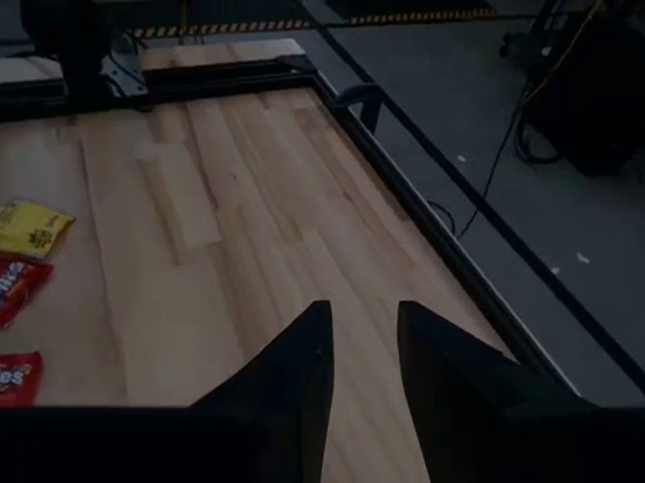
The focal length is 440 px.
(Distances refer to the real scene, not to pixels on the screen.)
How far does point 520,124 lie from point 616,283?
3.384ft

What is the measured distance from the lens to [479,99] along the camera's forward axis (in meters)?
2.586

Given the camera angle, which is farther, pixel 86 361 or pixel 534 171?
pixel 534 171

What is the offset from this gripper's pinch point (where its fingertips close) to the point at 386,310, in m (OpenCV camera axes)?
(0.061, 0.060, 0.390)

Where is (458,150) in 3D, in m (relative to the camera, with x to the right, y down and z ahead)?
(0.693, -0.460, 2.214)

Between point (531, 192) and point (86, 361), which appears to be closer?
point (86, 361)

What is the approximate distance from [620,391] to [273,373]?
5.757 feet

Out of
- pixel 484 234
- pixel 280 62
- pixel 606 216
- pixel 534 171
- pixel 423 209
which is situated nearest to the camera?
pixel 423 209

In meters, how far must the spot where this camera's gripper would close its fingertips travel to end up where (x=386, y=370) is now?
0.364

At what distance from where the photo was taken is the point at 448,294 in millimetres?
526

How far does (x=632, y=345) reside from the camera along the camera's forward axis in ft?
5.107

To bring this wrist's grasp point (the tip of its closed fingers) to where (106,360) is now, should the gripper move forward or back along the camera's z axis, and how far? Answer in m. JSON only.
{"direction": "forward", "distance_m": 0.309}

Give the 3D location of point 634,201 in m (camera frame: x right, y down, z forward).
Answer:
(1.534, -0.194, 2.112)

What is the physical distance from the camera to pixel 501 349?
0.485 metres

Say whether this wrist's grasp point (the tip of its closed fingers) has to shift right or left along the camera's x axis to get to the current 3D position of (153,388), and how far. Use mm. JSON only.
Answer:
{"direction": "left", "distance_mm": 169}

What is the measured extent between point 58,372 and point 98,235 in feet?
0.557

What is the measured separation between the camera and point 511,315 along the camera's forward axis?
0.499 m

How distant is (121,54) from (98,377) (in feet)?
1.771

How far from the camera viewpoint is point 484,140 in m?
2.308

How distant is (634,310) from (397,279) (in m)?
1.607

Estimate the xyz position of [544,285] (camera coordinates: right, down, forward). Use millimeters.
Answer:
(870, 171, 1692)

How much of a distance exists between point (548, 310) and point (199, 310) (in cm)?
151.4

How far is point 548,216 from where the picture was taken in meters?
1.961

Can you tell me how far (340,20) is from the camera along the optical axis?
121.76 inches

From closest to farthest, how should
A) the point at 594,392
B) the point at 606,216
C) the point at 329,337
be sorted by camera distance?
1. the point at 329,337
2. the point at 594,392
3. the point at 606,216

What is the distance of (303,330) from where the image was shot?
0.086 meters

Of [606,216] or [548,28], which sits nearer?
[606,216]
